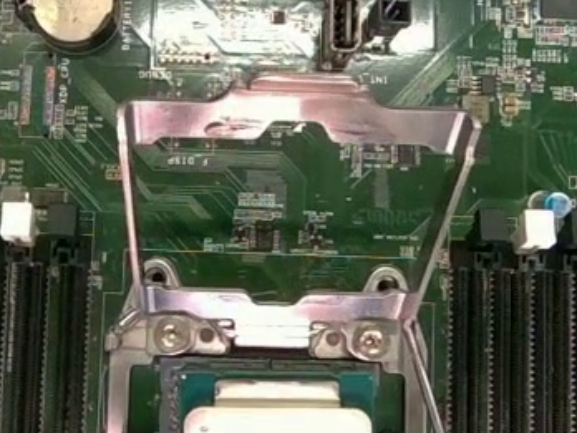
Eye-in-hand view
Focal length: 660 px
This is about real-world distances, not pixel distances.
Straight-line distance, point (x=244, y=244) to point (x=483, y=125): 0.066 m.
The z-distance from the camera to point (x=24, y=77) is 0.156 m.
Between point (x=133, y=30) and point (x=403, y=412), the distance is 0.115 m.
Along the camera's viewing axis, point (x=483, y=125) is 0.167 m out.
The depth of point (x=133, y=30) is 0.160 m.
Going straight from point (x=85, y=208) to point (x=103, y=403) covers 0.047 m.
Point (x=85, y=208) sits 0.156 m from the camera.
